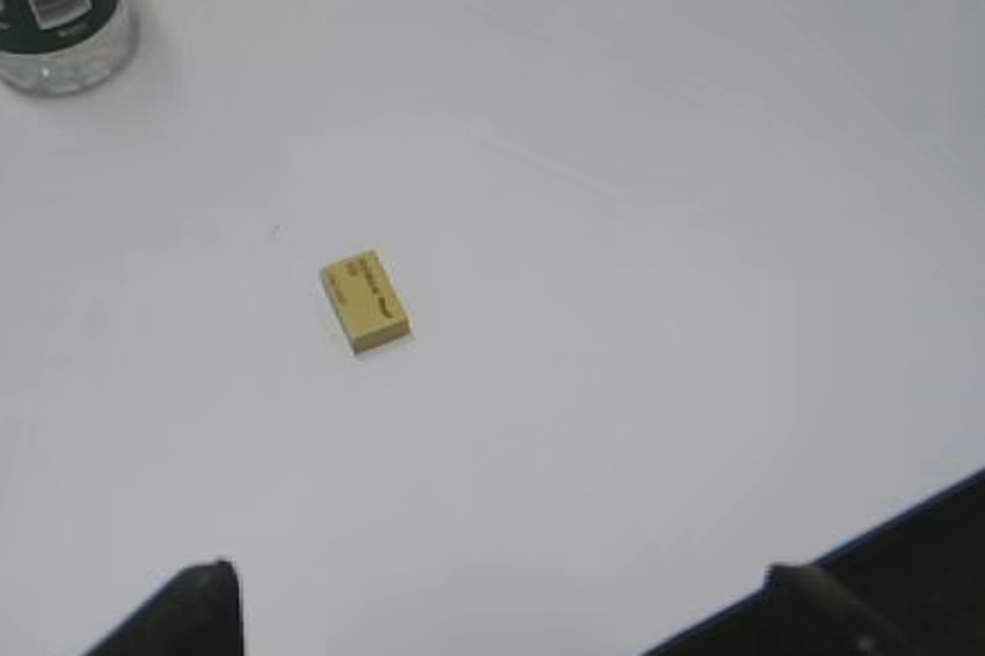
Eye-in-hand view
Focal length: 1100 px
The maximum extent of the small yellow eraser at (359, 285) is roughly 3 cm.
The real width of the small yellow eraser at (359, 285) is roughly 2 cm.
